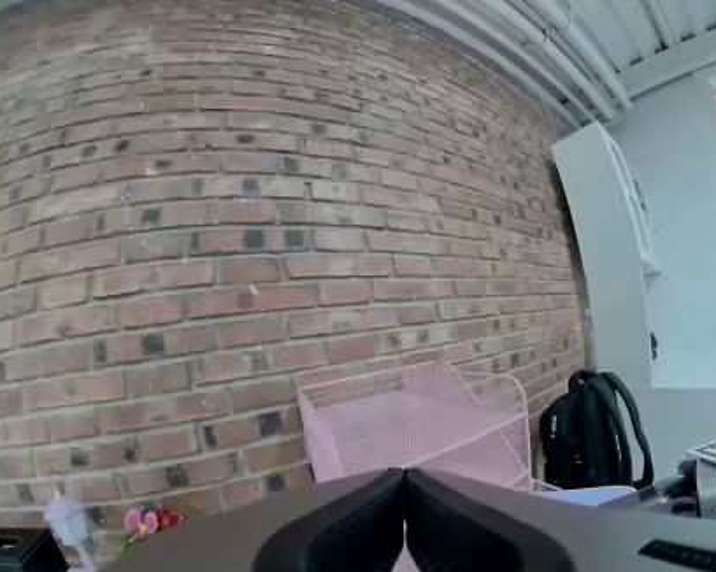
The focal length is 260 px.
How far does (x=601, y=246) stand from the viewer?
843mm

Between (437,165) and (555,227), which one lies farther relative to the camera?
(555,227)

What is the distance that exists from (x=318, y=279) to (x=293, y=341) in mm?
132

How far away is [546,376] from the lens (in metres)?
0.763

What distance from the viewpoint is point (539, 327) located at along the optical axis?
794 millimetres

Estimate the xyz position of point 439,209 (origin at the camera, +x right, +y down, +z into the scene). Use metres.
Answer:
(0.221, -0.219, 0.718)

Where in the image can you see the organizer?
(409, 423)

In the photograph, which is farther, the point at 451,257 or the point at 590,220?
the point at 590,220

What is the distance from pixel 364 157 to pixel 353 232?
21.7 cm

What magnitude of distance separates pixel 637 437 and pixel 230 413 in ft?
3.477

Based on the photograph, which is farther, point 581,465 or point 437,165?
point 437,165

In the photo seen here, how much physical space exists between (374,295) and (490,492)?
0.520m

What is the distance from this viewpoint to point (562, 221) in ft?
3.392

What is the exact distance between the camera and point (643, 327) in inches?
26.20

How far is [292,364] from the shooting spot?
19.08 inches

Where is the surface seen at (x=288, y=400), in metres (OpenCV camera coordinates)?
(-0.135, 0.211, 0.465)

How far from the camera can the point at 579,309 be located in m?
0.953

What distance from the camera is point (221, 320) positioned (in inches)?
18.13
